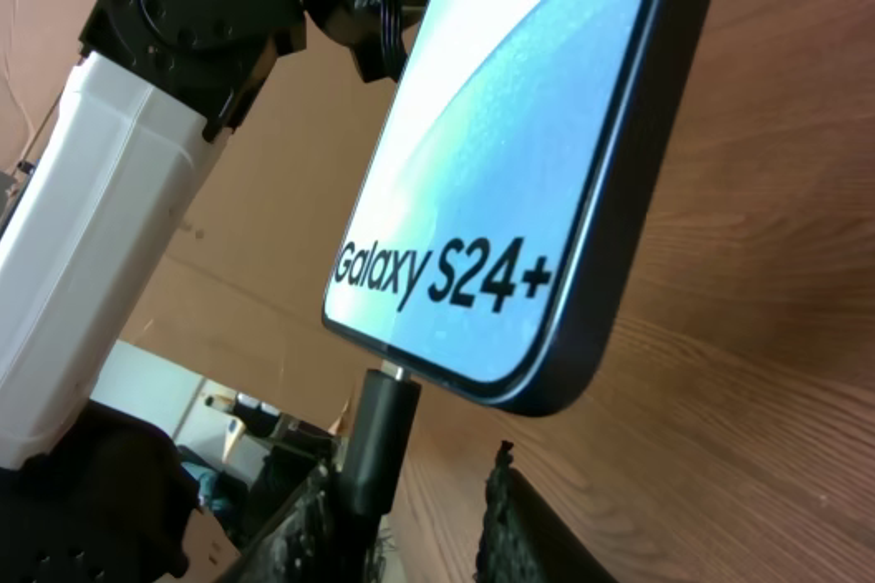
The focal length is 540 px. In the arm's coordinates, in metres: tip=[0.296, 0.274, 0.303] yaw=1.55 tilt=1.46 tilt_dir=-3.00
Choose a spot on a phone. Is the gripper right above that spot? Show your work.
Phone: at (476, 284)
Spot straight below the gripper: below the image
Offset right in the image: about 0.041 m
Offset up in the image: about -0.002 m
Image right, in the arm's axes = (cos(yaw), sin(yaw)) = (cos(1.55), sin(1.55)) = (0.021, 1.000)
Image up, in the arm's axes = (-sin(yaw), cos(yaw)) = (-1.000, 0.021)
Move = offset right * image right + offset up * image up = 0.041 * (0.021, 1.000) + (-0.002) * (-1.000, 0.021) = (0.003, 0.041) m
Target = tip + move = (0.296, 0.274) + (0.003, 0.041) = (0.299, 0.315) m
Distance to move = sqrt(0.003^2 + 0.041^2) = 0.041 m
Lined up (within 0.02 m)? 0.041 >= 0.02, so no
